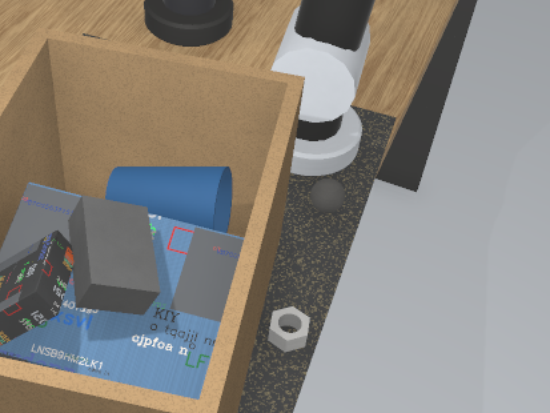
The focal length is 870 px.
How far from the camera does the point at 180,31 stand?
1.196 metres

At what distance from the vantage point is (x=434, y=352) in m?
1.746

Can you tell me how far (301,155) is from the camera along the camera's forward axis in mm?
1033

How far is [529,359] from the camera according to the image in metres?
1.758

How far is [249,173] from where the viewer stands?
2.981ft

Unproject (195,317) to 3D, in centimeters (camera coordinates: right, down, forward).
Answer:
(-6.8, 9.5, 73.9)

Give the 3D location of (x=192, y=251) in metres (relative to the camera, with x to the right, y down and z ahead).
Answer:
(-0.073, 0.040, 0.771)

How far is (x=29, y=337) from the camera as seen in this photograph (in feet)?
2.338

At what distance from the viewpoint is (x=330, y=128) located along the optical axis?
41.16 inches

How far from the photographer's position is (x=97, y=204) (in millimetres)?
711

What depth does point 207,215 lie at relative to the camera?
0.792 metres
